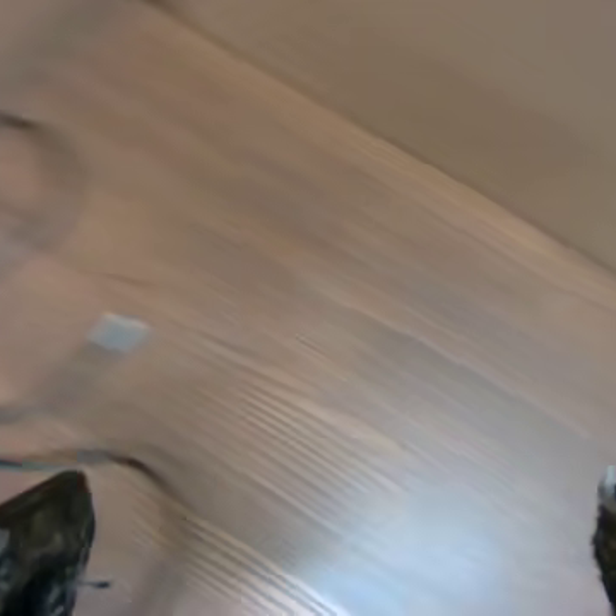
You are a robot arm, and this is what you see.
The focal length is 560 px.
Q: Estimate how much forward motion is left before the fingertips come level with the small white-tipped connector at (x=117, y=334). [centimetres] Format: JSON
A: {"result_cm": 31.9}
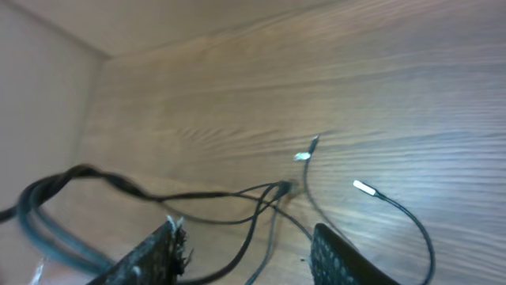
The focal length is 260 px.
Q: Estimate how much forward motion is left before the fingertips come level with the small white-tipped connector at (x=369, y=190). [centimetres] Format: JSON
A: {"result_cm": 23.7}
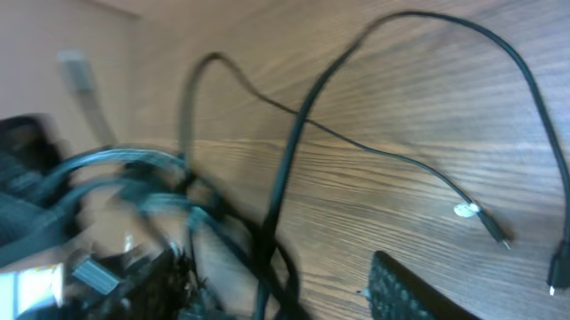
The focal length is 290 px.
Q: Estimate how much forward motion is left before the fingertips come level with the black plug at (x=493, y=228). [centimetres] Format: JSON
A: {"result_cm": 11.8}
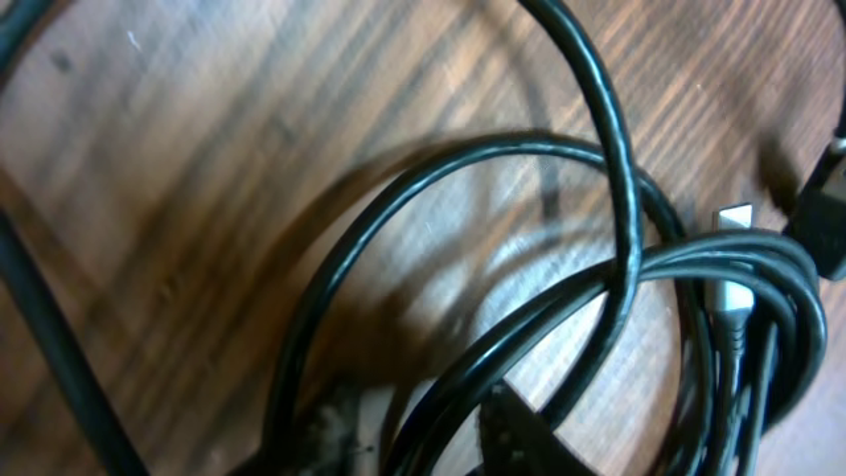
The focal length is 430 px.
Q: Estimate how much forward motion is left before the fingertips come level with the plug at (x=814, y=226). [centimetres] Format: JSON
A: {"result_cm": 2.9}
